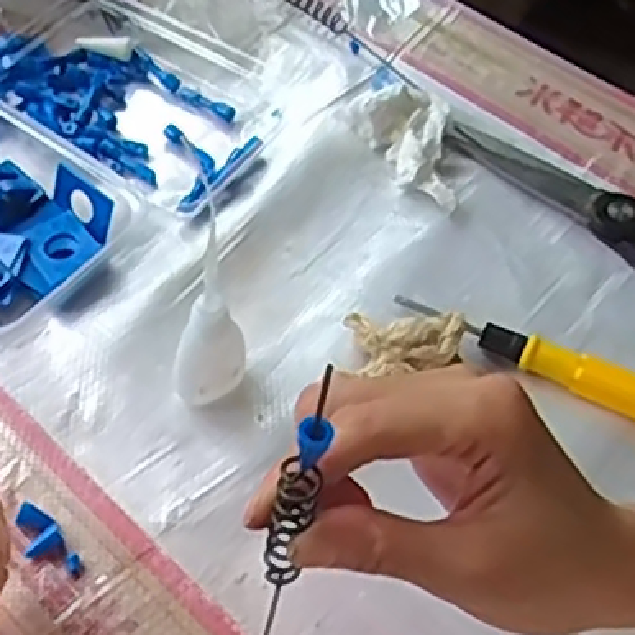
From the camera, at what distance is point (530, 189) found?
529 mm

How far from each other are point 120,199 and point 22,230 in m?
0.055

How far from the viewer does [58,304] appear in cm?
45.8

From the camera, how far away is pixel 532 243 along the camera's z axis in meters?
0.508

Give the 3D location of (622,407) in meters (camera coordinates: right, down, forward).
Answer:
(0.140, 0.041, 0.447)

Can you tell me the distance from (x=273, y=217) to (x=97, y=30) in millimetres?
179

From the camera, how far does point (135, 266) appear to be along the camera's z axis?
1.564ft

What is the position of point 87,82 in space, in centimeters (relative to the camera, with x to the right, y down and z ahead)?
(-13.7, -14.0, 54.2)

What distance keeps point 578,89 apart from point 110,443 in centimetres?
36.5

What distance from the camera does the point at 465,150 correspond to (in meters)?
0.541

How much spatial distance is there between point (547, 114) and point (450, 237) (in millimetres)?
129

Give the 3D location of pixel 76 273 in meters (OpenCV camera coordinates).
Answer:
(-0.122, -0.022, 0.464)

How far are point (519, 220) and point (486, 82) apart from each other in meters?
0.116

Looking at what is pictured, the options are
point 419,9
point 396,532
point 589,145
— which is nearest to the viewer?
point 396,532

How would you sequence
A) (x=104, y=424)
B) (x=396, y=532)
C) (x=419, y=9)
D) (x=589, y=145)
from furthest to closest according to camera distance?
(x=419, y=9) → (x=589, y=145) → (x=104, y=424) → (x=396, y=532)

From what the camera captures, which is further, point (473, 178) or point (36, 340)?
point (473, 178)

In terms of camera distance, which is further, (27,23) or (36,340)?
(27,23)

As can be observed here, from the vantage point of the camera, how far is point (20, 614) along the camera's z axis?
14.56 inches

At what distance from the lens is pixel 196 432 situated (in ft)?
1.392

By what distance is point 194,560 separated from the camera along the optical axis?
1.285 feet

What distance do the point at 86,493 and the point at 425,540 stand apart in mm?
174

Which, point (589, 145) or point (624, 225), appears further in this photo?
point (589, 145)

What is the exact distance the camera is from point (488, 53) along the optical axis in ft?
1.980
